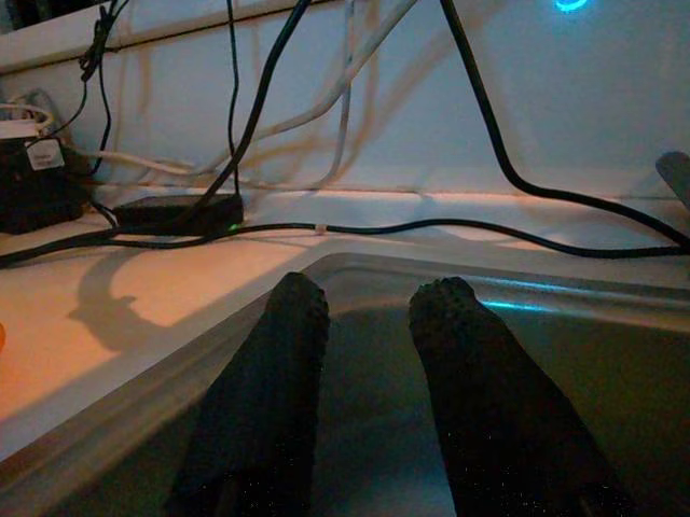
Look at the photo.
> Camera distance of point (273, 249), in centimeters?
~36.8 cm
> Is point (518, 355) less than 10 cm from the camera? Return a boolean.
True
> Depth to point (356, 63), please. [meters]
~0.302 m
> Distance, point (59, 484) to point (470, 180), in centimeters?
~31.7 cm
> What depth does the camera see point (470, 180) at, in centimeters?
~35.1 cm
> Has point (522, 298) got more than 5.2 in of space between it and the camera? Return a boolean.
True
